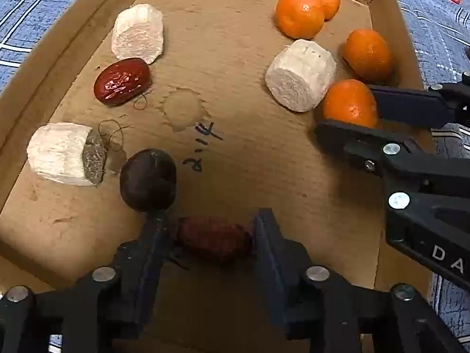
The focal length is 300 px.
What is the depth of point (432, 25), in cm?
23.9
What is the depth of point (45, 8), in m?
0.20
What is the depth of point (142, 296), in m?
0.07
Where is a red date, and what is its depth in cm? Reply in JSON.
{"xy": [213, 239], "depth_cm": 11.3}
